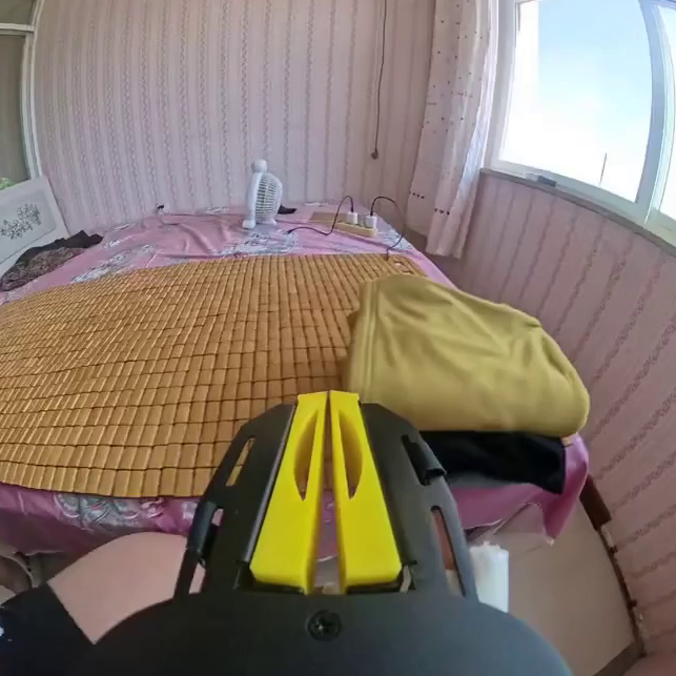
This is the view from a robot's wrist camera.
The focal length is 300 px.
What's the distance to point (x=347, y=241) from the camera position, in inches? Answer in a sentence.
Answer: From the lens, point (x=347, y=241) is about 46.0 in away.
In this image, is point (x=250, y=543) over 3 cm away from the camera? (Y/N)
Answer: Y
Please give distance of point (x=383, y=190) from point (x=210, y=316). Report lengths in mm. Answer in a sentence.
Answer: Between point (x=383, y=190) and point (x=210, y=316), the distance is 1811 mm.
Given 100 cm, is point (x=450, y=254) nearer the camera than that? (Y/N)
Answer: N
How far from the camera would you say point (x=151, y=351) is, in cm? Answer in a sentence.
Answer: From the lens, point (x=151, y=351) is about 53.3 cm away.
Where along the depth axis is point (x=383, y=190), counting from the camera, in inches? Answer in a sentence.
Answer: Measured from the camera, point (x=383, y=190) is 79.5 in away.
